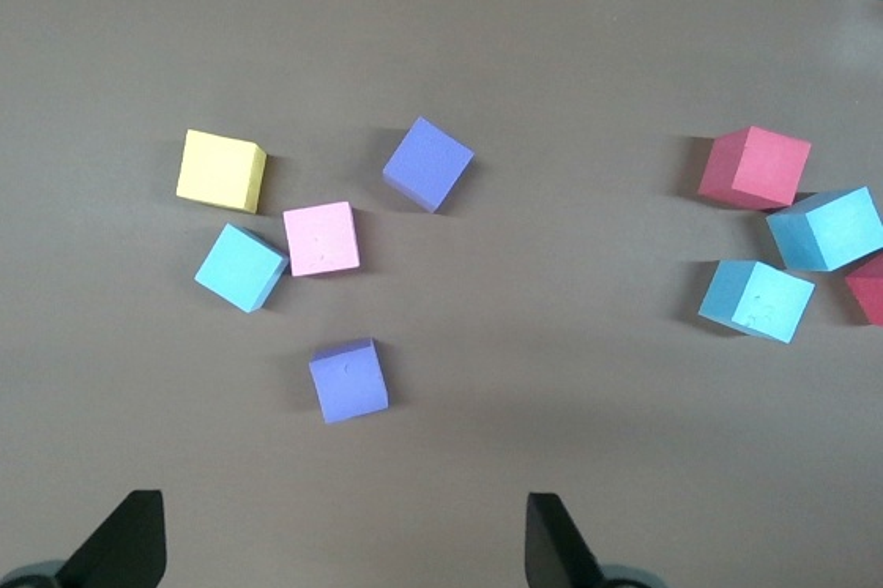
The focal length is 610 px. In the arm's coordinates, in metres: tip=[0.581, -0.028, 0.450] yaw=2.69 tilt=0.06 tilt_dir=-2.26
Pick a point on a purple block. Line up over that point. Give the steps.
Purple block: pixel (349, 380)
Spot straight below the gripper: (367, 352)
Offset right in the picture ≈ -0.016 m
Offset up in the picture ≈ -0.026 m
Picture right, in the arm's axes = (cos(yaw), sin(yaw)) = (cos(2.69), sin(2.69)) = (-0.900, 0.436)
Picture up, in the arm's axes = (-sin(yaw), cos(yaw)) = (-0.436, -0.900)
Move = offset right * picture right + offset up * picture up = -0.016 * (-0.900, 0.436) + (-0.026) * (-0.436, -0.900) = (0.026, 0.016) m
Goal = tip + move = (0.581, -0.028) + (0.026, 0.016) = (0.607, -0.012) m
Distance to move = sqrt(0.026^2 + 0.016^2) = 0.031 m
Lined up to begin with (within 0.02 m)? 0.031 >= 0.02, so no
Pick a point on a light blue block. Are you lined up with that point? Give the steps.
Light blue block: pixel (243, 267)
Spot straight below the gripper: (367, 352)
Offset right in the picture ≈ -0.110 m
Offset up in the picture ≈ 0.080 m
Picture right, in the arm's axes = (cos(yaw), sin(yaw)) = (cos(2.69), sin(2.69)) = (-0.900, 0.436)
Picture up, in the arm's axes = (-sin(yaw), cos(yaw)) = (-0.436, -0.900)
Move = offset right * picture right + offset up * picture up = -0.110 * (-0.900, 0.436) + 0.080 * (-0.436, -0.900) = (0.064, -0.120) m
Goal = tip + move = (0.581, -0.028) + (0.064, -0.120) = (0.645, -0.148) m
Distance to move = sqrt(0.064^2 + (-0.120)^2) = 0.136 m
Lined up (within 0.02 m)? 0.136 >= 0.02, so no
